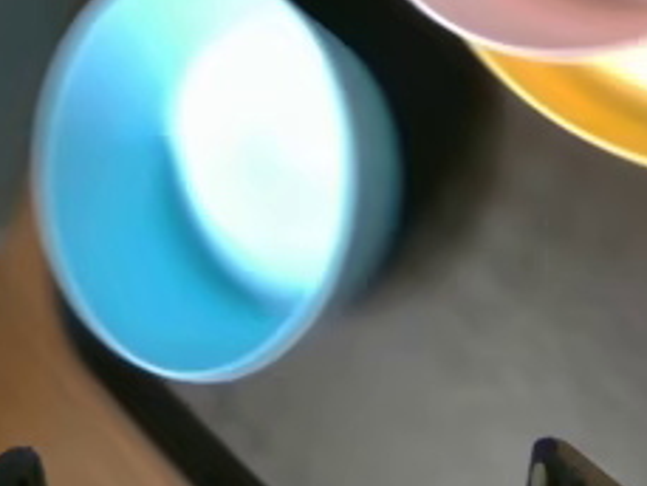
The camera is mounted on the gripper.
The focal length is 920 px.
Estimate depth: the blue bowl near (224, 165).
12.1 inches
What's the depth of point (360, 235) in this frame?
9.7 inches
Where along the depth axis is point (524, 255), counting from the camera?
10.0 inches
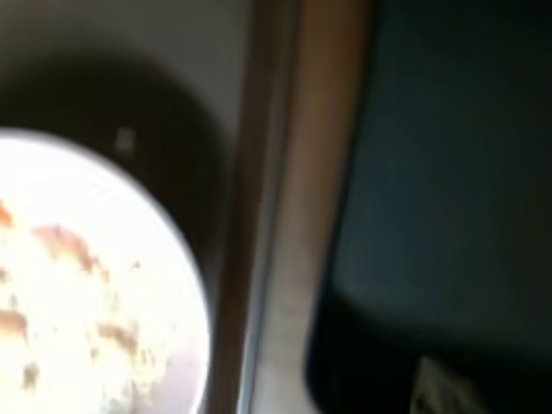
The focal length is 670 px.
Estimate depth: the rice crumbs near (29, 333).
8.7 inches
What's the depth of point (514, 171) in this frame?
9.2 inches
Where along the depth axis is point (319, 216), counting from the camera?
9.2 inches
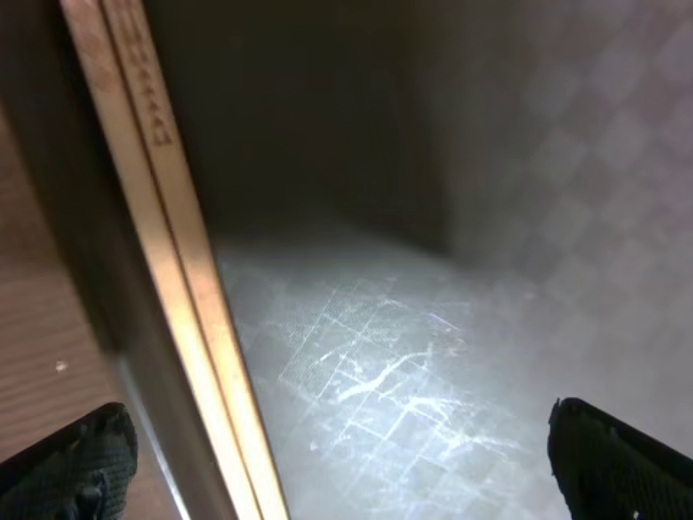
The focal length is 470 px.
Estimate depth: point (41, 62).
4.2 inches
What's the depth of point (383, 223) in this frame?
4.9 inches
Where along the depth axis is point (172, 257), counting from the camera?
4.7 inches
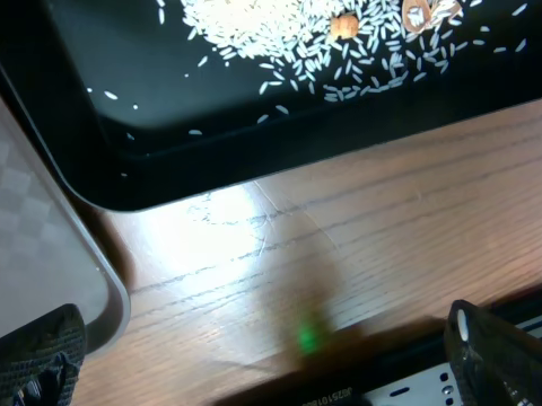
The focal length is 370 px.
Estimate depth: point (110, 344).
8.8 inches
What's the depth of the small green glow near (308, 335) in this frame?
10.9 inches
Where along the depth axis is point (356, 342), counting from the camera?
11.4 inches
